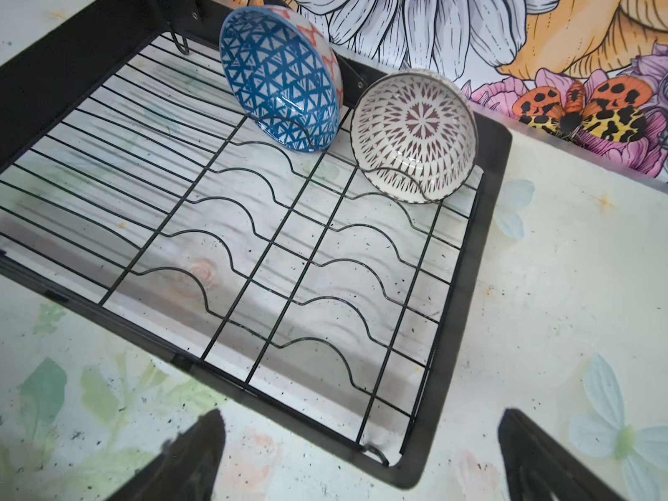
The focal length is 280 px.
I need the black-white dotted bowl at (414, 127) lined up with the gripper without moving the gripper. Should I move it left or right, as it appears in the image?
left

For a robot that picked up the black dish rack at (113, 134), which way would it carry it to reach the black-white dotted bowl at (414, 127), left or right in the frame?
right

